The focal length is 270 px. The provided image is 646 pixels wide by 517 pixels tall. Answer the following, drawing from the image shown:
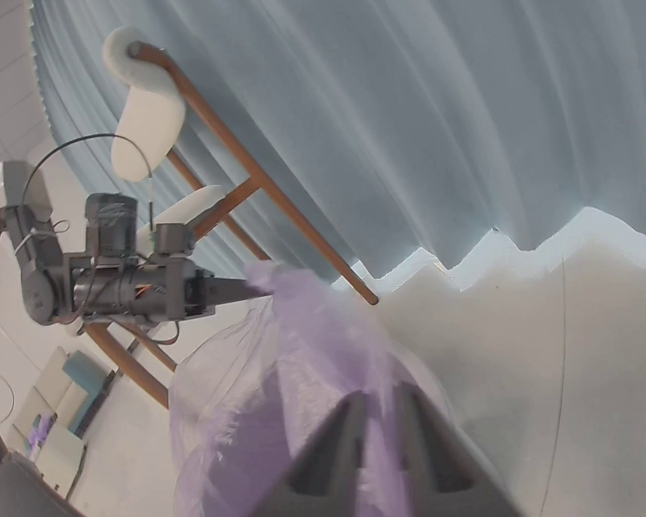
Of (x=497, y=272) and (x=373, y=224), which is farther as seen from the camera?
(x=373, y=224)

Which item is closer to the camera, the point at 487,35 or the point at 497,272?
the point at 487,35

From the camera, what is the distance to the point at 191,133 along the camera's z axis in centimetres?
65.3

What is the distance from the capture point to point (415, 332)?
46.9 centimetres

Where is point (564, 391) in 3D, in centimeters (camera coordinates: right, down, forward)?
(27.5, 16.4, 20.9)

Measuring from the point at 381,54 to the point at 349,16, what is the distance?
77mm

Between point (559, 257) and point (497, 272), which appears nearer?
point (559, 257)

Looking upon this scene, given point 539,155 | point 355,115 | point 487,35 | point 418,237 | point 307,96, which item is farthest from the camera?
point 418,237

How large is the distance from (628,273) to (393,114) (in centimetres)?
43.1

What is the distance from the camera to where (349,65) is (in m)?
0.34

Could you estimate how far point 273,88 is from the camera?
0.46m

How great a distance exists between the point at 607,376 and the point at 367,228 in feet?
1.67

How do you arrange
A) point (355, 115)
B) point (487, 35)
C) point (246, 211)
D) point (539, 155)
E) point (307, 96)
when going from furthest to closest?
point (246, 211) → point (307, 96) → point (355, 115) → point (539, 155) → point (487, 35)

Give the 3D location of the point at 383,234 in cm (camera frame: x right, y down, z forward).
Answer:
(13.5, -5.6, 59.2)

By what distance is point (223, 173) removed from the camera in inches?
27.74

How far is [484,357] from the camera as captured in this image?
12.95 inches

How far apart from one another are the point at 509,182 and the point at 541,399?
304mm

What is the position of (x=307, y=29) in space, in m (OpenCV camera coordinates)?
(-0.040, -0.330, 0.318)

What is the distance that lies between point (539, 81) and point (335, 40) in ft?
0.97

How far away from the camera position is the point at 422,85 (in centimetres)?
35.0

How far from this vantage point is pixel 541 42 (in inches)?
8.07

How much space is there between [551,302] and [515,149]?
233 mm

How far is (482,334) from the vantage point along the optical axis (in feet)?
1.17
